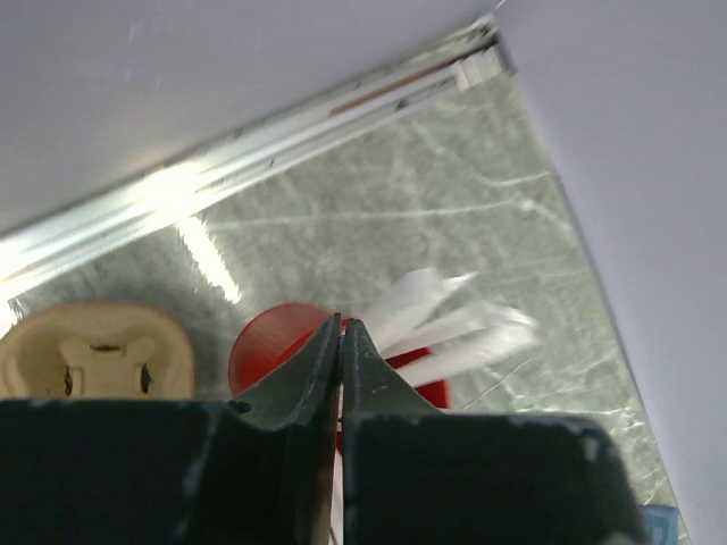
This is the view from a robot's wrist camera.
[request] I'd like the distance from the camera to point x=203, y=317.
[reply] 34.2 centimetres.
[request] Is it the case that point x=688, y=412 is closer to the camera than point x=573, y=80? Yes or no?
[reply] No.
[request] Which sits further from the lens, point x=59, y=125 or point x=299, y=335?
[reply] Point x=299, y=335.
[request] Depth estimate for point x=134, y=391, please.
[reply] 30.1 centimetres.
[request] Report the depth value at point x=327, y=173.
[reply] 38.2 centimetres.
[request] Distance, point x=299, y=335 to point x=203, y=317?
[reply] 7.5 centimetres.
